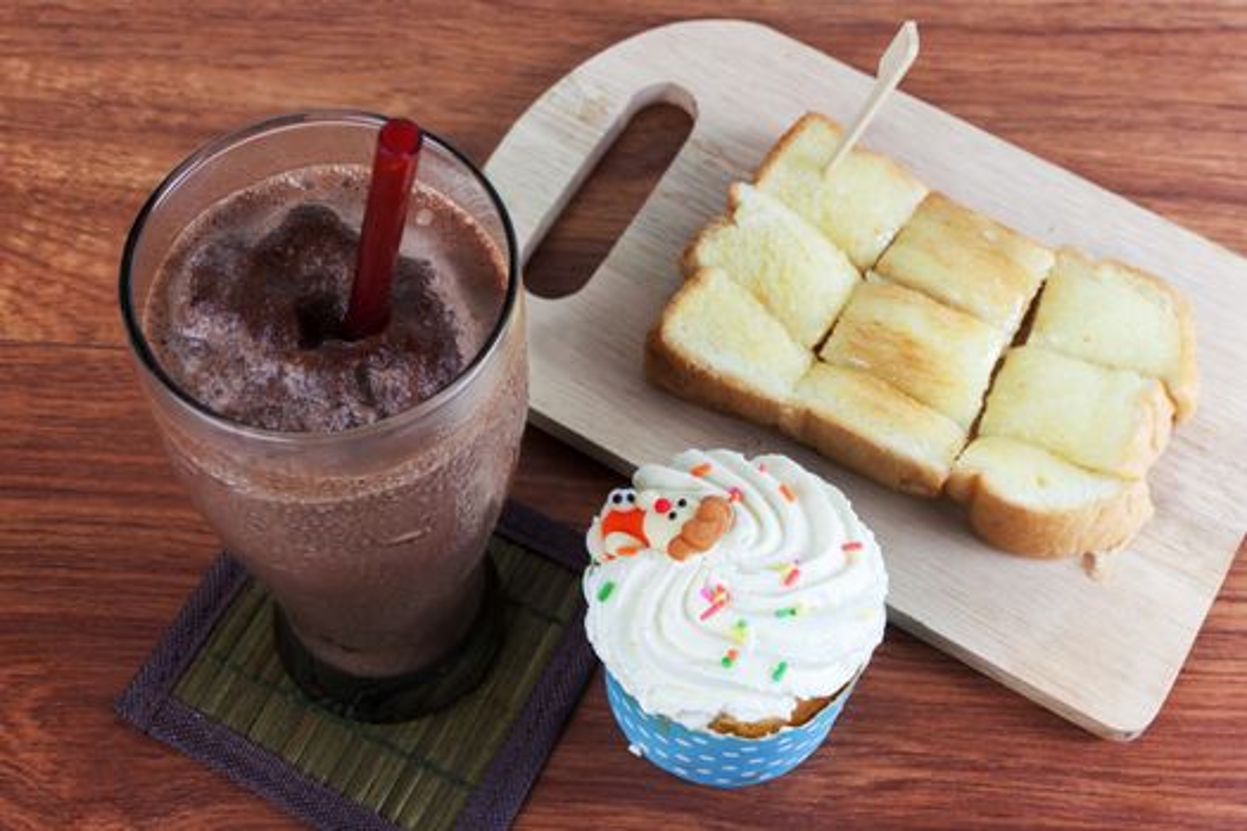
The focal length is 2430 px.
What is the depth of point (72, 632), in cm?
60.5
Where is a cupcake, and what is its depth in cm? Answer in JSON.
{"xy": [730, 613], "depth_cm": 54.4}
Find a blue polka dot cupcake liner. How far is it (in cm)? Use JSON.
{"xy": [718, 746], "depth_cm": 55.6}
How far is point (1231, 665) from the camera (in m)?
0.61
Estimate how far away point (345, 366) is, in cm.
50.6
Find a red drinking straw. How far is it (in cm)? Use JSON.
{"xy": [383, 226], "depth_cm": 47.9}
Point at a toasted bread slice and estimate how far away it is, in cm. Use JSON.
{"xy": [1043, 502], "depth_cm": 60.7}
